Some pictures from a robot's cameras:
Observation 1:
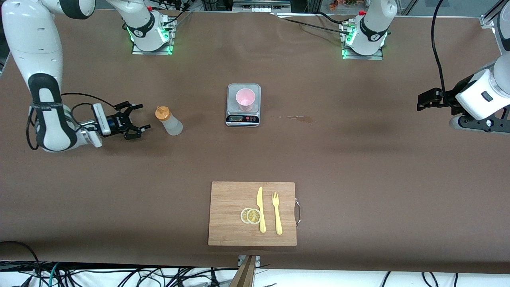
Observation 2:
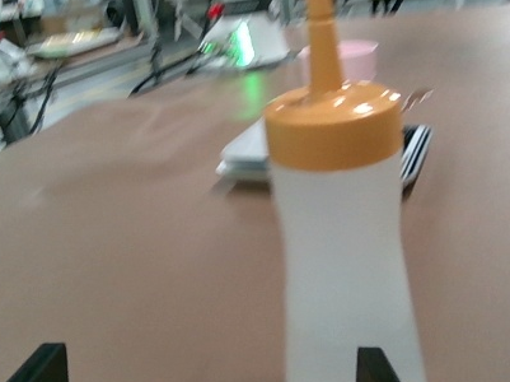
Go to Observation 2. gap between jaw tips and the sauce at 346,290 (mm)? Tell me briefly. Measured from the fingertips, the sauce at 346,290 is 58 millimetres away.
